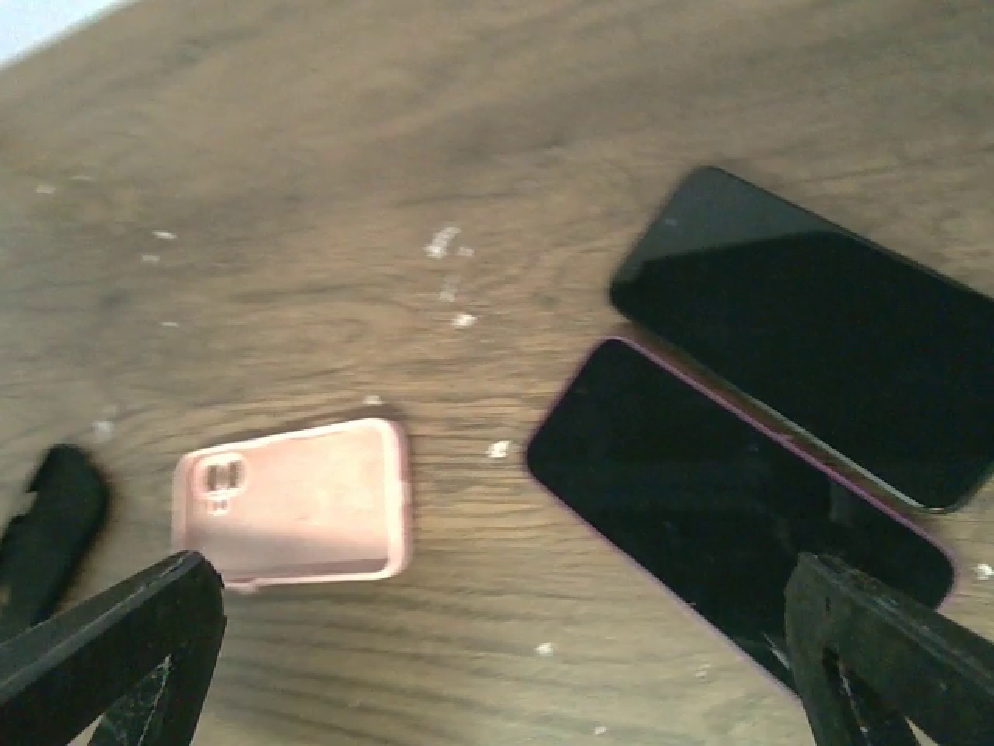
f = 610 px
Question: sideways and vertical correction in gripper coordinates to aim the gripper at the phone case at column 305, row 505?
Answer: left by 4.0 inches, down by 4.9 inches

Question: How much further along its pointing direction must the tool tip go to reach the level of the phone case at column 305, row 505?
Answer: 7.2 inches

